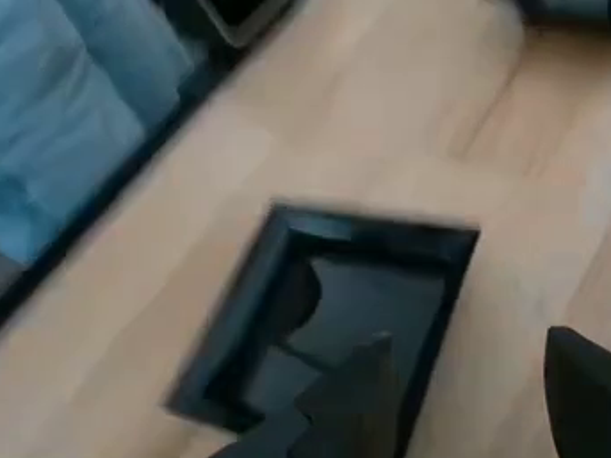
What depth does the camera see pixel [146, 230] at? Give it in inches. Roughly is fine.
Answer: 8 inches
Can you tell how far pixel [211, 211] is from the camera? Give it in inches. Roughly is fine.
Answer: 8 inches
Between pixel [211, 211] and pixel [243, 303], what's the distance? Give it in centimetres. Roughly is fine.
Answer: 5 centimetres
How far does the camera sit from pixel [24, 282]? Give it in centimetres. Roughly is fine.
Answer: 22 centimetres
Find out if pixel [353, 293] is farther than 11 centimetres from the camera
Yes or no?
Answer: Yes
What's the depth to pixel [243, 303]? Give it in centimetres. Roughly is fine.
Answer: 16 centimetres
